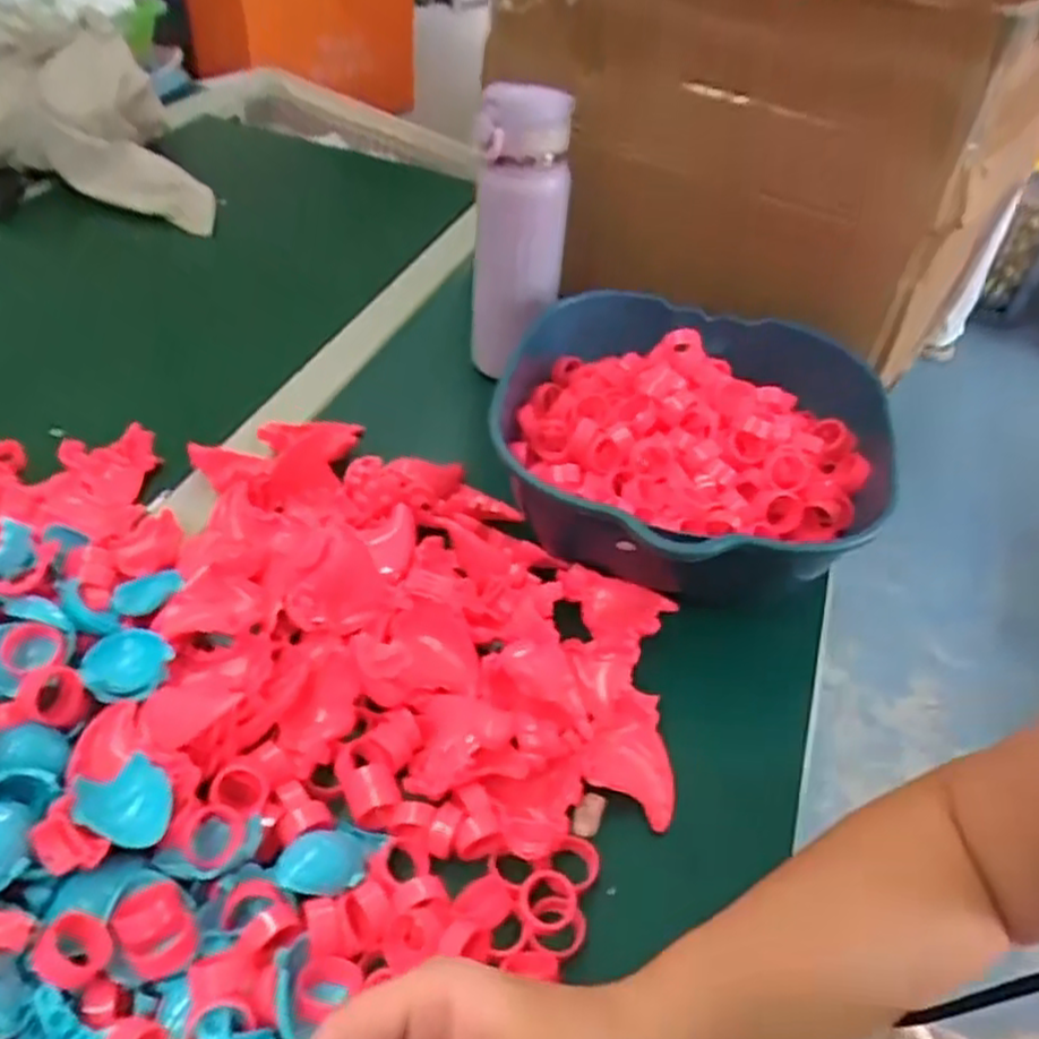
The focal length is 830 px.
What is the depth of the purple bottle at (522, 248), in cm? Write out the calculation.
Edge pixels: (511, 83), (498, 379)
Physical span ≈ 22.6 cm
Apparent span = √((511 - 498)² + (379 - 83)²) = 296 px
Depth = focal length × physical span / apparent span = 830 × 22.6 / 296 = 63.4 cm
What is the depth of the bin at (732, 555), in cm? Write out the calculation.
Edge pixels: (492, 446), (895, 446)
Physical span ≈ 27.5 cm
Apparent span = 895 - 492 = 403 px
Depth = focal length × physical span / apparent span = 830 × 27.5 / 403 = 56.6 cm
